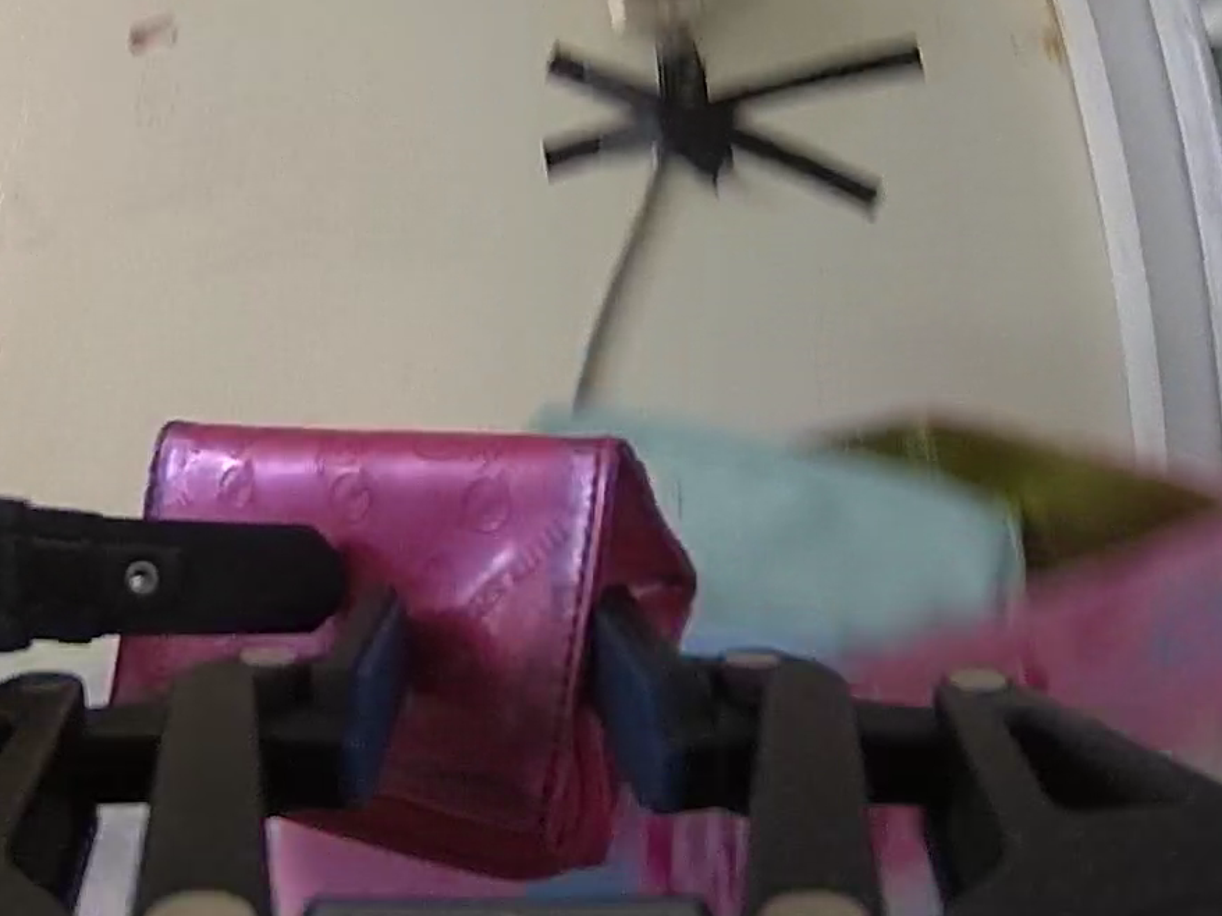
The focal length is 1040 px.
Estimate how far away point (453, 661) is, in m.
0.138
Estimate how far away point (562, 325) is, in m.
0.595
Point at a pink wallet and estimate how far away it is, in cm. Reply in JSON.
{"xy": [500, 542], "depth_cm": 14.0}
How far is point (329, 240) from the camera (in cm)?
59.8
